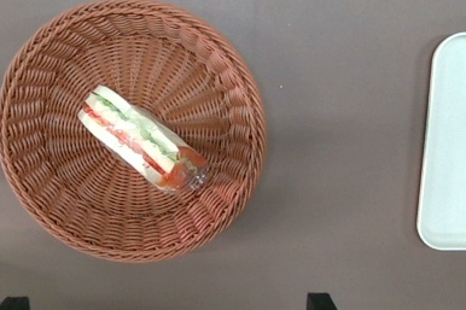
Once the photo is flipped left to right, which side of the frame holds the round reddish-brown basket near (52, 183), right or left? right
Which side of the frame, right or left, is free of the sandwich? right
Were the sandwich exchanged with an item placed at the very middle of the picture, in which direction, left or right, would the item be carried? left
